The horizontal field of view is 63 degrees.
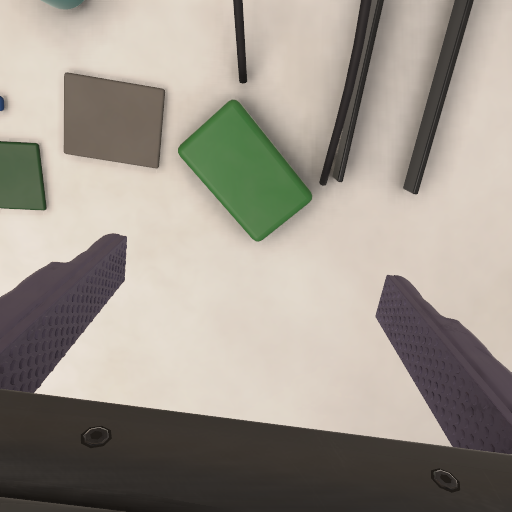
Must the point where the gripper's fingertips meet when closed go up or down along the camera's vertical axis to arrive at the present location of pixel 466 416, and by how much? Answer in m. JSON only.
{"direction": "down", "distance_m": 0.038}

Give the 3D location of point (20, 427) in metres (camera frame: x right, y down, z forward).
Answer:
(-0.038, 0.028, 0.066)

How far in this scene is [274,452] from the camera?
7.0cm

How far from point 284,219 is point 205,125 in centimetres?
12.3

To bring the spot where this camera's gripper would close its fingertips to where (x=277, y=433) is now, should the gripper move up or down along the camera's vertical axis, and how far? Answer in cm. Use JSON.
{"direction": "down", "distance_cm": 2.1}

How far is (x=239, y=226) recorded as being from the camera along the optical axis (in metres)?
0.464

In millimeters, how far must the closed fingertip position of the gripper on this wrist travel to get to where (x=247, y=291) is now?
284

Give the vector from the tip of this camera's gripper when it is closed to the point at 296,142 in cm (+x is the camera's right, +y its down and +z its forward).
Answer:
(4.3, -13.0, 22.6)

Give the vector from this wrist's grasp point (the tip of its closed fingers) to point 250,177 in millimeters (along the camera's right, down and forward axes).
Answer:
(-5, -90, 210)

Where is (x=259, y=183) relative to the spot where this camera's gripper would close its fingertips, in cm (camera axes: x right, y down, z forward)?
(0.4, -8.4, 21.2)

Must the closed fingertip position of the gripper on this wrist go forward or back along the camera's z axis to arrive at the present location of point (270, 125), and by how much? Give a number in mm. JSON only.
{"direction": "forward", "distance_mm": 221}

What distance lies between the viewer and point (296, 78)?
414 millimetres

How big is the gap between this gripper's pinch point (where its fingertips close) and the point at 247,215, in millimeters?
230

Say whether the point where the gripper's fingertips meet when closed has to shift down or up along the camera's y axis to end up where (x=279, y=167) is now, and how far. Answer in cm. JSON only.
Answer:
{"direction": "up", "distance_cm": 9.9}

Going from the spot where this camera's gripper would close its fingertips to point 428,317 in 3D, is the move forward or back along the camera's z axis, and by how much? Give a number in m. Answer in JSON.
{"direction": "back", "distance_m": 0.045}

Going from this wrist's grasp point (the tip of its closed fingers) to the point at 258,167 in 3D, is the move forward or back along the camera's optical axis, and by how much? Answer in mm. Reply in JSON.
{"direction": "forward", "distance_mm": 207}

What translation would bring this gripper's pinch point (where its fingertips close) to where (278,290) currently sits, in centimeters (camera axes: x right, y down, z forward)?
(2.7, 3.0, 28.1)

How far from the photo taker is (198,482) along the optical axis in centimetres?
6.2

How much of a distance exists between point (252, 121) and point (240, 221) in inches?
3.96

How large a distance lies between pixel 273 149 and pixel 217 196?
0.243 feet
